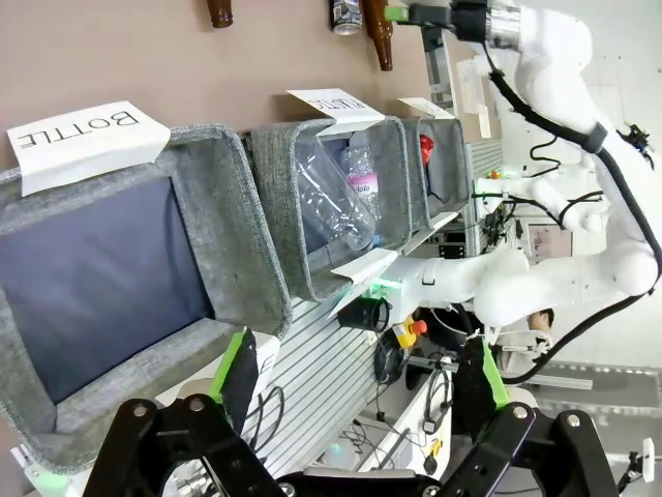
Question: What distance is point <58, 454> from the camera at? (Unit: centimeters)
Answer: 21.0

Question: Could you estimate how far point <271, 287> is from the camera? (Unit: centimeters)
Answer: 37.9

Question: Point <519, 417> — depth? (Unit: centimeters)
Answer: 8.8

Question: Farther one, point <88, 121> or point <136, 424>?
Answer: point <88, 121>

Question: How far into the scene is point <265, 400>, counting from the camera? (Unit: centimeters)
Answer: 70.1

Question: Let me know whether point <351, 151> is farther from the camera than 100 cm. (yes/no)
Answer: no

